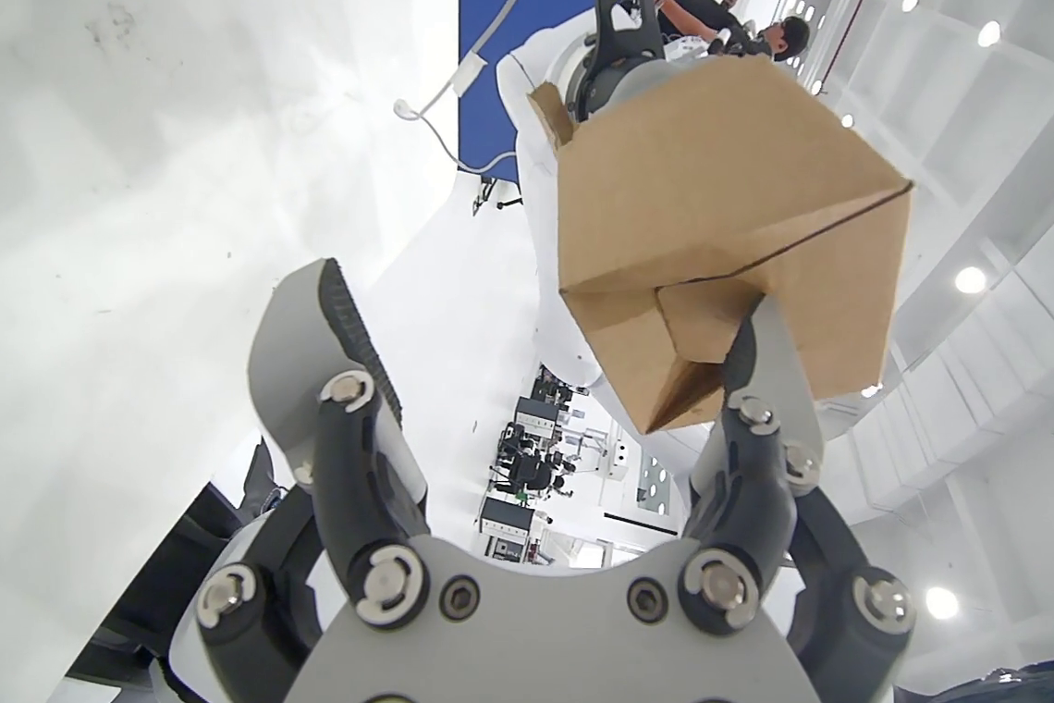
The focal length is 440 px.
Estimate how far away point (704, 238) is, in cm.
10.7
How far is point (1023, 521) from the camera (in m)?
3.129
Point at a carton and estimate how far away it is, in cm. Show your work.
Location: (716, 198)
Endpoints: (558, 268), (910, 202)
Size in pixels = sqrt((910 - 558)^2 + (268 - 202)^2) = 358 px
True size: about 8.3 cm
Distance = focal length * true size / size in pixels = 440 * 8.3 / 358 = 10.2 cm
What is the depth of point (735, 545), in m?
0.066
